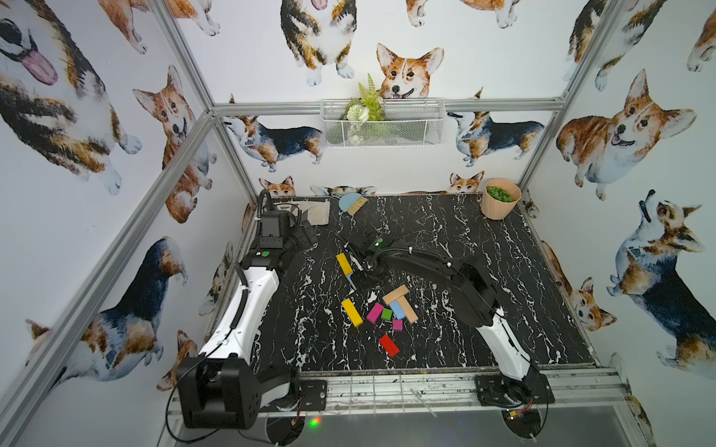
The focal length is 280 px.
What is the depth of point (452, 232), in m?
1.116
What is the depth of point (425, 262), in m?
0.616
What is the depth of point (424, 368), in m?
0.804
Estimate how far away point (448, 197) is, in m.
1.250
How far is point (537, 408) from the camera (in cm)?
73.8
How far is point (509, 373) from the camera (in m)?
0.652
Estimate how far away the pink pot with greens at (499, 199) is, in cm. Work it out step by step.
Endpoints: (482, 195), (516, 203)
True size ≈ 12.8 cm
Size in the image = √((516 − 482)² + (203 − 195)²) = 35 px
Depth = focal length × true size / size in the image = 280 × 12.8 / 35 = 102.4 cm
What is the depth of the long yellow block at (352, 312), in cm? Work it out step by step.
Endpoints: (346, 299), (359, 325)
True size ≈ 9.1 cm
Size in the image = √((359 − 346)² + (325 − 299)²) = 29 px
Depth = focal length × true size / size in the image = 280 × 9.1 / 29 = 87.9 cm
